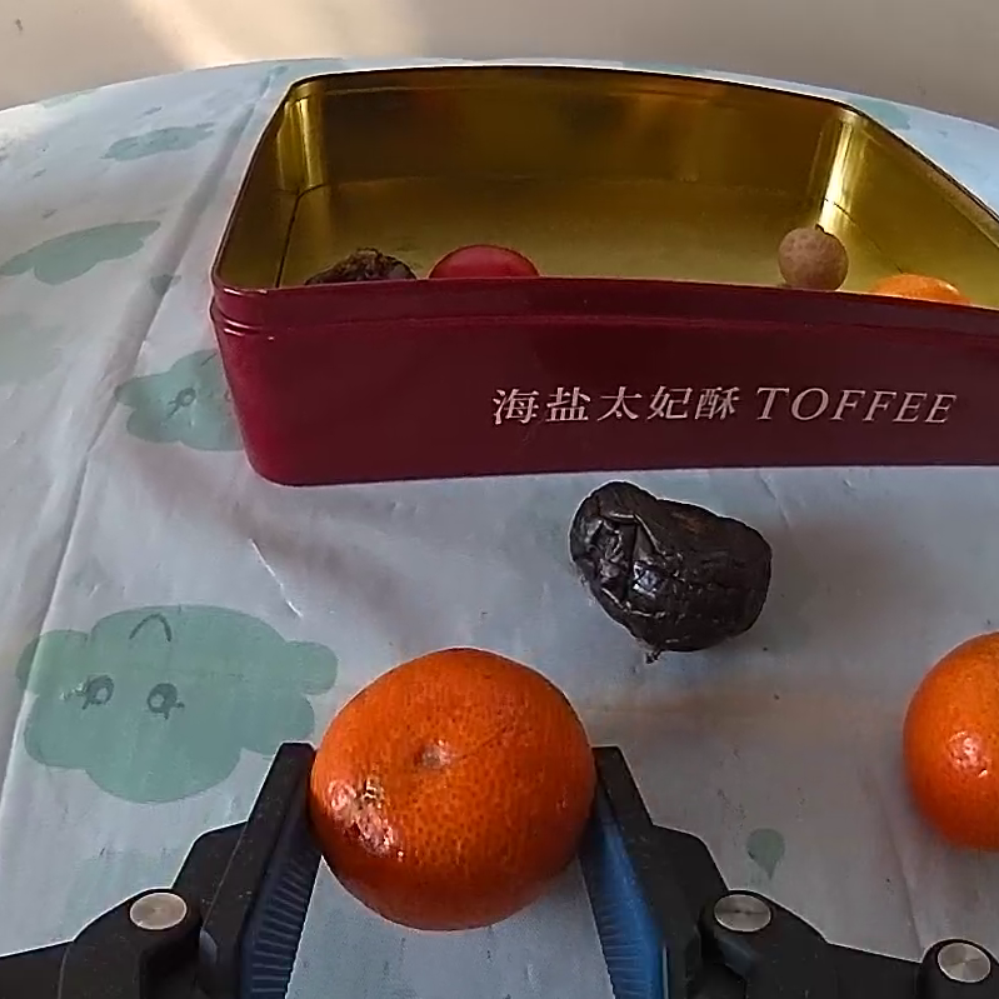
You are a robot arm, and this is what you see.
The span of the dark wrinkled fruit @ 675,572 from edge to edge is 3.7 cm.
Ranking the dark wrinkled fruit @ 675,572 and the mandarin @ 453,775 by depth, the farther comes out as the dark wrinkled fruit.
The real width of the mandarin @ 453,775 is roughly 4.0 cm.
